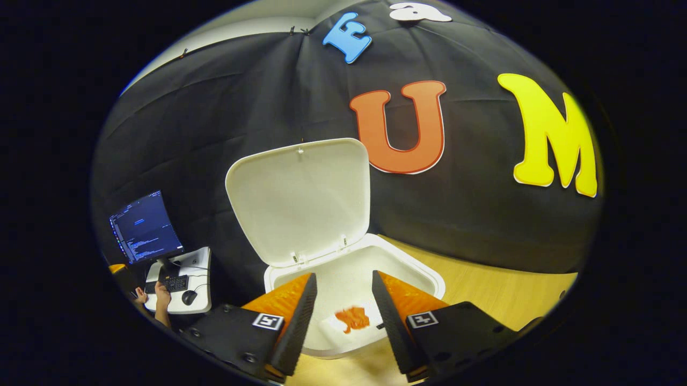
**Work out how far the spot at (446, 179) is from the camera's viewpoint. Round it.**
The estimated depth of the spot at (446, 179) from the camera is 35 cm.

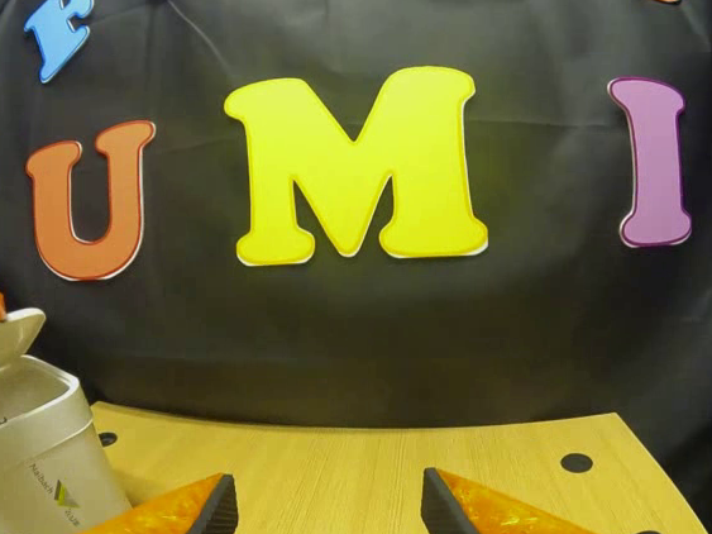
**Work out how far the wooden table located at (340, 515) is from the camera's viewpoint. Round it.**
The estimated depth of the wooden table located at (340, 515) from the camera is 44 cm.

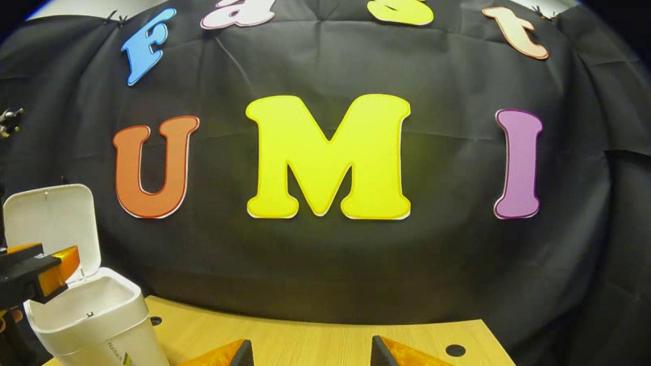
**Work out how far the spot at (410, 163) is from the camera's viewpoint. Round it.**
The estimated depth of the spot at (410, 163) from the camera is 54 cm.

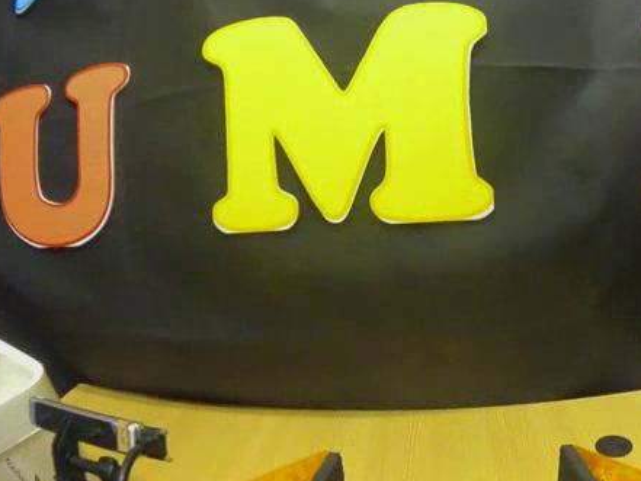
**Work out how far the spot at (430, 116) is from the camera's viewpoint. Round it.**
The estimated depth of the spot at (430, 116) from the camera is 53 cm.

